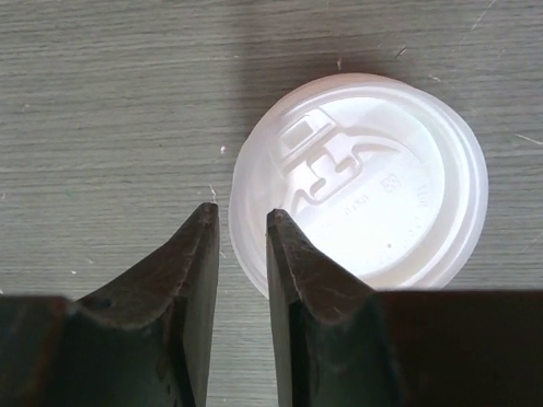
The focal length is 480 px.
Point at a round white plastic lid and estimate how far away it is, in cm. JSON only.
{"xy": [360, 158], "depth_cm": 17.5}
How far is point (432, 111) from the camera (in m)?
0.166
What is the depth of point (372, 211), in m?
0.181
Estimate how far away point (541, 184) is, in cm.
20.2
